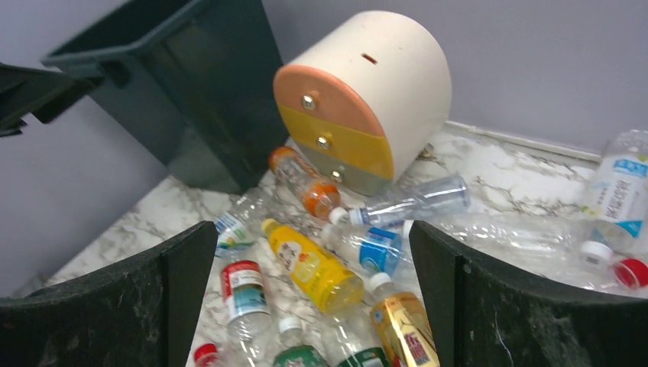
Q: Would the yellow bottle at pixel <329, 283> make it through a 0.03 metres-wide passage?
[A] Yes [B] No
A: [B]
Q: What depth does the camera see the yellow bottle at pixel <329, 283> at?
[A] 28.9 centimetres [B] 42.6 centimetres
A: [B]
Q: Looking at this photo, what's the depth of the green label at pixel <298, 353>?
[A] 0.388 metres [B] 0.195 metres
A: [A]
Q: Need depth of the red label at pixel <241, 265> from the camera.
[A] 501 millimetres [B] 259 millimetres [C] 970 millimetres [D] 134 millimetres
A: [A]
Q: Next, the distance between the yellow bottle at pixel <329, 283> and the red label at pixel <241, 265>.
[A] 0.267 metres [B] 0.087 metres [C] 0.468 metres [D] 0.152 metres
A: [D]
